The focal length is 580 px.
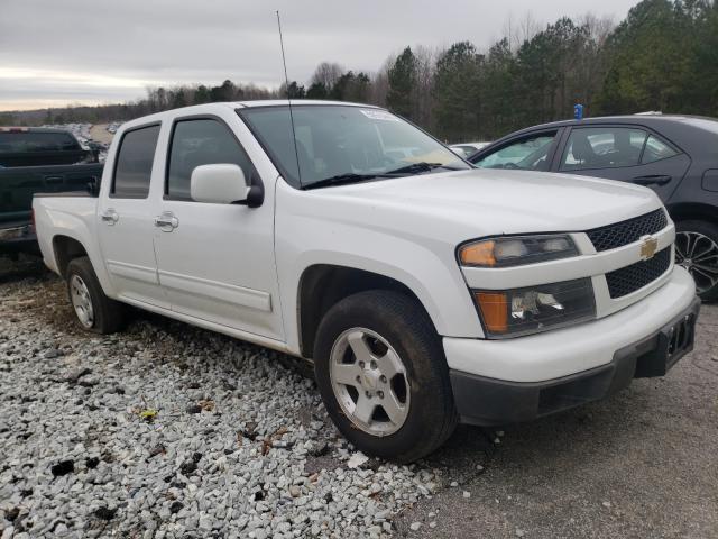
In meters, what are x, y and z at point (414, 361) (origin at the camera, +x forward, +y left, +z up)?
(2.47, -0.24, -0.39)

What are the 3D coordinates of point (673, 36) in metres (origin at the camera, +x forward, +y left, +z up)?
(37.00, -19.98, 14.78)

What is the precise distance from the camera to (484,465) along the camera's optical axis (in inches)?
109

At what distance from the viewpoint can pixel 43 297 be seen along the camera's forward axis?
21.5ft

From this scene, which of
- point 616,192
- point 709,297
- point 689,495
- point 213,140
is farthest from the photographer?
point 709,297

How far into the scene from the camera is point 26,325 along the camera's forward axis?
18.0 ft

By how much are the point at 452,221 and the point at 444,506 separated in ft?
3.98

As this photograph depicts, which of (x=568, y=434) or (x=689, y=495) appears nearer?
(x=689, y=495)

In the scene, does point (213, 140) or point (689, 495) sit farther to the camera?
point (213, 140)

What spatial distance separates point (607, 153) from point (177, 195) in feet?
11.9

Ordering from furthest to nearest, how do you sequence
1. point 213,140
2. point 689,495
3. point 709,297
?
point 709,297
point 213,140
point 689,495

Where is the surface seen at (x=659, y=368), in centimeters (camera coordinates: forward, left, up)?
(259, -133, -44)

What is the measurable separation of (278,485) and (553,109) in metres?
51.7

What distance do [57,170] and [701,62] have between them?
119ft

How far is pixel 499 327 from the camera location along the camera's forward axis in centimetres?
230

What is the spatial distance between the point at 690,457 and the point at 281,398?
2.21 m

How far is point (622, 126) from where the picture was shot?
199 inches

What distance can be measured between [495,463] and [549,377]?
29.5 inches

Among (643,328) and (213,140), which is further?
(213,140)

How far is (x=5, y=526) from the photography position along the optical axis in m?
2.51

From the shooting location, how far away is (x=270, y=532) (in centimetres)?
238

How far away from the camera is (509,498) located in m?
2.52

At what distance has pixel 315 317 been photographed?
10.2 ft
